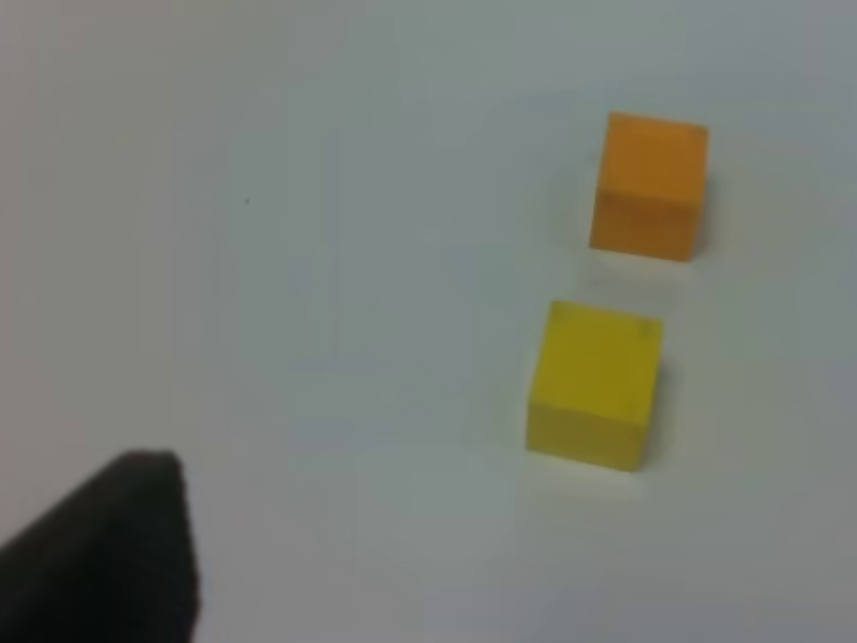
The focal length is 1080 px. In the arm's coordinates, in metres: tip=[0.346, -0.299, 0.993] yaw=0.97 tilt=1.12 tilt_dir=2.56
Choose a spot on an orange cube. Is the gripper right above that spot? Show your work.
Orange cube: pixel (652, 184)
Where the gripper would land: below the image
Gap right in the image ≈ 0.049 m
Gap up in the image ≈ 0.225 m
Image right, in the arm's axes = (cos(yaw), sin(yaw)) = (cos(0.97), sin(0.97)) = (0.565, 0.825)
Image up, in the arm's axes = (-sin(yaw), cos(yaw)) = (-0.825, 0.565)
Move = gap right × image right + gap up × image up = 0.049 × (0.565, 0.825) + 0.225 × (-0.825, 0.565) = (-0.158, 0.168) m
Target = tip + move = (0.346, -0.299) + (-0.158, 0.168) = (0.188, -0.131) m
Length of the move = √((-0.158)² + 0.168²) = 0.231 m
Lined up (within 0.02 m)? 0.231 ≥ 0.02, so no
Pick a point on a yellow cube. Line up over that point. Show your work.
Yellow cube: pixel (594, 383)
Where the gripper would land: below the image
Gap right in the image ≈ 0.021 m
Gap up in the image ≈ 0.139 m
Image right, in the arm's axes = (cos(yaw), sin(yaw)) = (cos(0.97), sin(0.97)) = (0.565, 0.825)
Image up, in the arm's axes = (-sin(yaw), cos(yaw)) = (-0.825, 0.565)
Move = gap right × image right + gap up × image up = 0.021 × (0.565, 0.825) + 0.139 × (-0.825, 0.565) = (-0.103, 0.096) m
Target = tip + move = (0.346, -0.299) + (-0.103, 0.096) = (0.243, -0.203) m
Length of the move = √((-0.103)² + 0.096²) = 0.141 m
Lined up before moving (within 0.02 m)? 0.141 ≥ 0.02, so no
